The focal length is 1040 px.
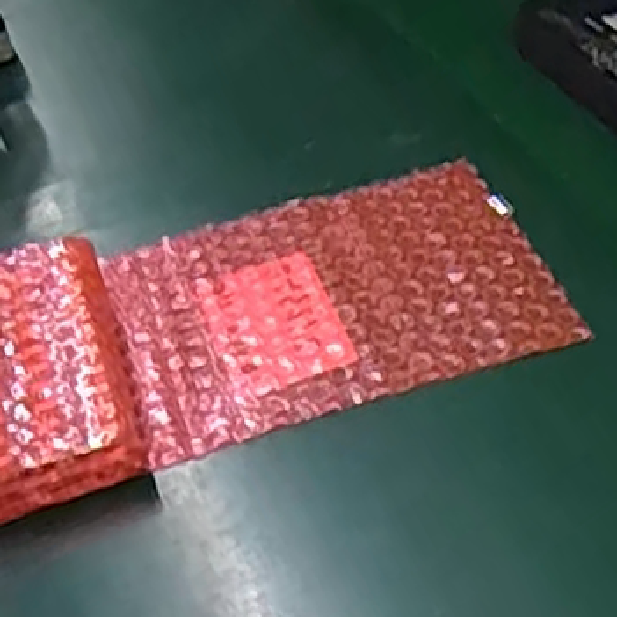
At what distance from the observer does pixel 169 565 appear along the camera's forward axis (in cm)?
35.5

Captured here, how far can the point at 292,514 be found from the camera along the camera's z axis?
1.188 feet

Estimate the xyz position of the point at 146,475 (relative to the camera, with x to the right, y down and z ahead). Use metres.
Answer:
(-0.060, 0.062, 0.384)

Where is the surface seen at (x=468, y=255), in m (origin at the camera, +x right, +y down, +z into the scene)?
(0.069, -0.022, 0.447)

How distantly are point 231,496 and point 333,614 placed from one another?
0.196 feet

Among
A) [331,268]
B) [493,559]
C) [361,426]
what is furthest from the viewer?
[331,268]

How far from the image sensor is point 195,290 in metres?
0.45

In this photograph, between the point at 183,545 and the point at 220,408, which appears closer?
the point at 183,545

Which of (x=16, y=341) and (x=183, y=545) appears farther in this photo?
(x=16, y=341)

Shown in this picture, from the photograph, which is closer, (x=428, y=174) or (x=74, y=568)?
(x=74, y=568)

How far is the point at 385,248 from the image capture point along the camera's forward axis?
0.46 metres

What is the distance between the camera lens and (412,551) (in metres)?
0.35

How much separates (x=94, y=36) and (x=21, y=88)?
6.5cm

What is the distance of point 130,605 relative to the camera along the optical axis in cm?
34.7

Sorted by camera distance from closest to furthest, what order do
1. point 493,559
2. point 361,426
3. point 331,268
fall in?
point 493,559 < point 361,426 < point 331,268

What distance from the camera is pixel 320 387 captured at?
40.2 centimetres

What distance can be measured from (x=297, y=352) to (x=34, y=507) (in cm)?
11.6

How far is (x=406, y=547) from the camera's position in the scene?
348 millimetres

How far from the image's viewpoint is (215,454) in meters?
0.39

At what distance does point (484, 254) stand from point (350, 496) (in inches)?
5.34

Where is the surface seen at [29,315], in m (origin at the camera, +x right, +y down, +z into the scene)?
(-0.112, 0.003, 0.421)

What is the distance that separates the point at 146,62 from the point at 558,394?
369 millimetres

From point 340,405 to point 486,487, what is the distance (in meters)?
0.07
